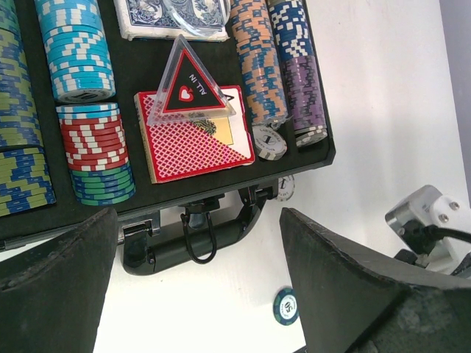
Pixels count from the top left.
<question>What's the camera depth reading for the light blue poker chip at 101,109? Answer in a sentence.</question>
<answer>The z-distance from the camera to the light blue poker chip at 101,109 is 19.9 centimetres.</answer>
